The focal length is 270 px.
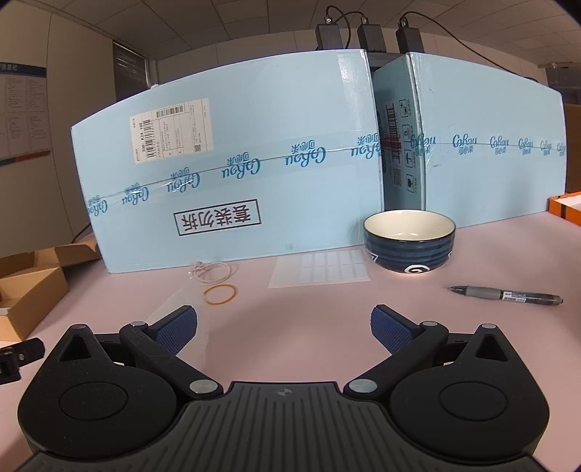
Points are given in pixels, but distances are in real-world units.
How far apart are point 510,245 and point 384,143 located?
0.287 m

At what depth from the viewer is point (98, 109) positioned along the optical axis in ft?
6.720

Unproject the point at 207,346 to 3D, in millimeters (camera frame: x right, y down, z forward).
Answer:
(-69, 96, 233)

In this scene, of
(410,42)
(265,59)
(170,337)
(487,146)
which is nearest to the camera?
(170,337)

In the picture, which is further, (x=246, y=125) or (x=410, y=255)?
(x=246, y=125)

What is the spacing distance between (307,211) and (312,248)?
56 millimetres

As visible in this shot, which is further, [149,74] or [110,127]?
[149,74]

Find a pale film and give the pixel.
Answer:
[174, 301]

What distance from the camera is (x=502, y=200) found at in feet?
1.199

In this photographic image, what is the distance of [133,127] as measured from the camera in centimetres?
33.2

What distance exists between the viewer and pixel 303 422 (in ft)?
0.150

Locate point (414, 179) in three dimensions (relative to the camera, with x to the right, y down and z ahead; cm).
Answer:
(20.3, -9.9, 37.5)

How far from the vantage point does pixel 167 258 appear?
41.0 cm

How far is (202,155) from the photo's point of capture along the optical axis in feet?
1.148

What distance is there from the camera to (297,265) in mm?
359

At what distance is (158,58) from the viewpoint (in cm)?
321.4

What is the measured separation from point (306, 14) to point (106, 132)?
377.3cm

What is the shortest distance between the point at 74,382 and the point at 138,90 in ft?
13.601
